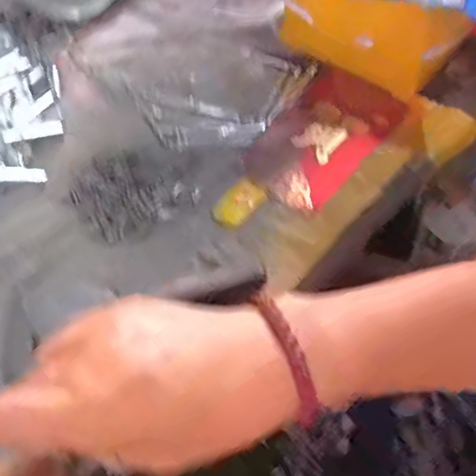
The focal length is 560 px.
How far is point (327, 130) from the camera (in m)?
0.494
